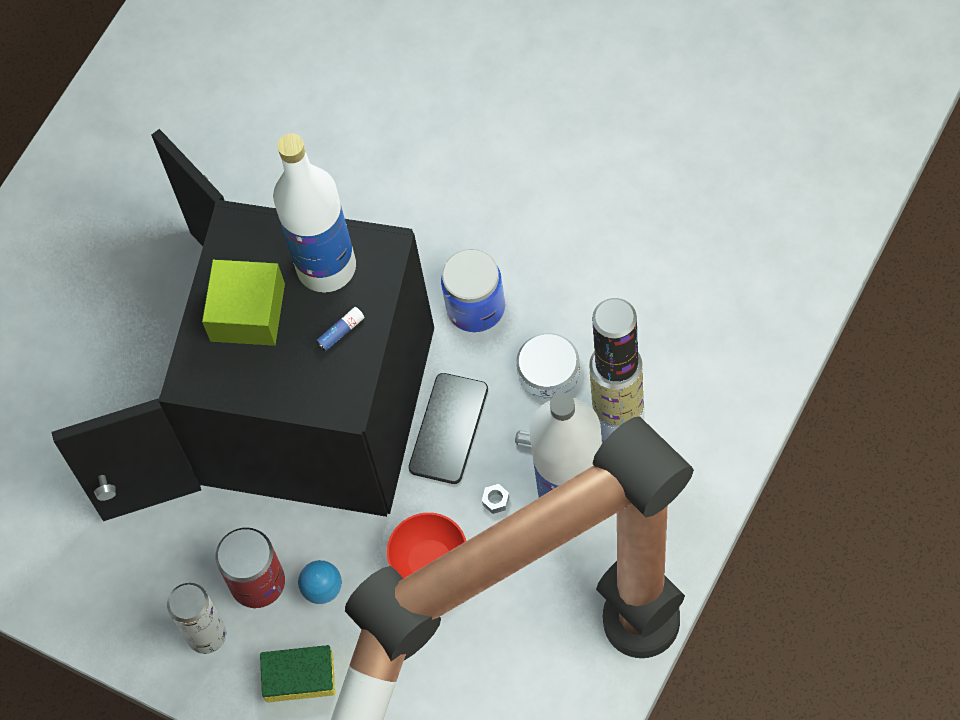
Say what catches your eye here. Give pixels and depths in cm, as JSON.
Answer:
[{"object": "can", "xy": [615, 339], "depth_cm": 273.7}, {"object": "box", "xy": [243, 302], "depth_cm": 283.4}]

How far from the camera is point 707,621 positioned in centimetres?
374.6

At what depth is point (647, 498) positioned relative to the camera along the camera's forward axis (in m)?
2.47

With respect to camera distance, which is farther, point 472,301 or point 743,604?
point 743,604

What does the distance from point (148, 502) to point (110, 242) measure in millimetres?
412

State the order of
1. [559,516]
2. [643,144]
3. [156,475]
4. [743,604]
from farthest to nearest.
[743,604], [643,144], [156,475], [559,516]

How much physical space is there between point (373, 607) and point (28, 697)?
1.36 metres

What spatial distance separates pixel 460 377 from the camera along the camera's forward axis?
10.272 ft

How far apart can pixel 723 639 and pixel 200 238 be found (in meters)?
1.12

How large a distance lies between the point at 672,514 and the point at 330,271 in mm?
567

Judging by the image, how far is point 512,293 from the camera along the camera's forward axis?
3.19 metres

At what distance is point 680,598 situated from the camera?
285.7cm

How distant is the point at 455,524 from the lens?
300.7 centimetres

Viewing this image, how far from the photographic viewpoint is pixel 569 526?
252.3 centimetres

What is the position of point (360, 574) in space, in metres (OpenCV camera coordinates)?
(-0.157, 0.281, 3.031)

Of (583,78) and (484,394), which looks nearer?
(484,394)

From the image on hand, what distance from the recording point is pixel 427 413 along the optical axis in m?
3.11

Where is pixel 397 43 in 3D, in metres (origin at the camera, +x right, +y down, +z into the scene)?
(-0.120, -0.462, 3.374)
